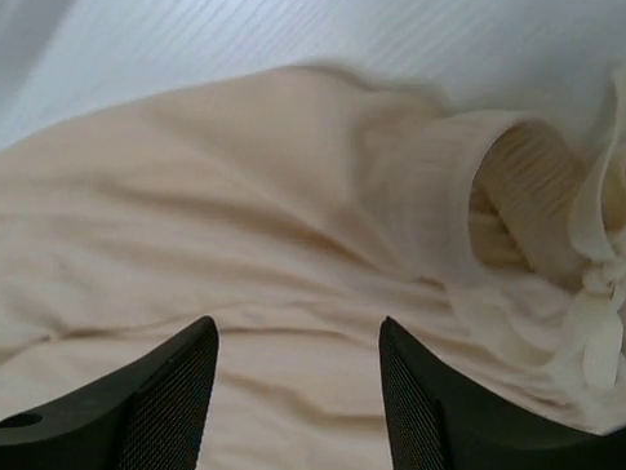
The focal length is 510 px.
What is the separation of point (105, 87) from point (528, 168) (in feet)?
0.565

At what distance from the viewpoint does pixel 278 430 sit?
0.314 metres

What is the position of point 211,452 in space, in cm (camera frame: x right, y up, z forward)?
(-7.2, -15.3, 34.7)

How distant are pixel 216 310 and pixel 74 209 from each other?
88mm

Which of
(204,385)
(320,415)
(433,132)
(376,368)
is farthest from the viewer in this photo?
(320,415)

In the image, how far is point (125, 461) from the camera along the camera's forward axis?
7.7cm

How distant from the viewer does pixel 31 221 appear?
270 millimetres

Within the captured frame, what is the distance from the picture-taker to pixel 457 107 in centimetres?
18.6

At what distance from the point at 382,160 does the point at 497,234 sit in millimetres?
55

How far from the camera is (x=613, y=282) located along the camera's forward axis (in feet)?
0.606

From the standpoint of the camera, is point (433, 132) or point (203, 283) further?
point (203, 283)

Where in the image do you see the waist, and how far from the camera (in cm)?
(524, 172), 18.3 cm

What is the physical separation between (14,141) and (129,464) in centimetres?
21.6

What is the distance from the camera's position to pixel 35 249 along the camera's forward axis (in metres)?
0.281

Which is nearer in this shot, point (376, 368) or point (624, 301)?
point (624, 301)

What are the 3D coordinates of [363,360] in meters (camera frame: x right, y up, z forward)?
(0.027, -0.067, 0.266)

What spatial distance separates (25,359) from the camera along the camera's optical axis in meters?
0.342

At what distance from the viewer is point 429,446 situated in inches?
3.19
